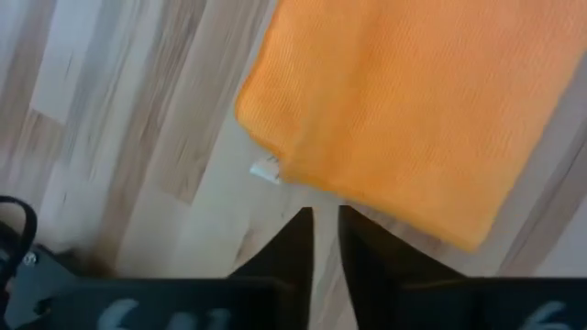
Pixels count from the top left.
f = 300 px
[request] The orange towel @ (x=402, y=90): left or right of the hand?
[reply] Right, no doubt.
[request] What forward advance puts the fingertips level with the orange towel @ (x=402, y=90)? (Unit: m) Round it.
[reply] 0.06 m.
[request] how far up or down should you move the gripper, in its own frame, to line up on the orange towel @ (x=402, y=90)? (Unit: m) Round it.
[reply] It's 0.04 m up.
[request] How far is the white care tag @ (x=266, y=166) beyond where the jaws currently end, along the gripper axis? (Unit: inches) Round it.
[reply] About 3 in.
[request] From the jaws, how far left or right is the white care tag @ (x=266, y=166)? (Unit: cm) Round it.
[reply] 3 cm to the left, more or less.
